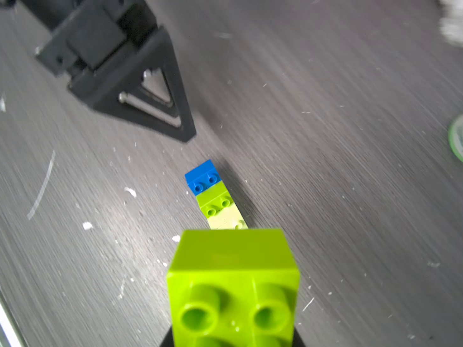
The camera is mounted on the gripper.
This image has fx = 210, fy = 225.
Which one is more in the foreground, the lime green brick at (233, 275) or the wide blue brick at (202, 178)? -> The lime green brick
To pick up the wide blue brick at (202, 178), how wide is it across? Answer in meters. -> 0.031 m
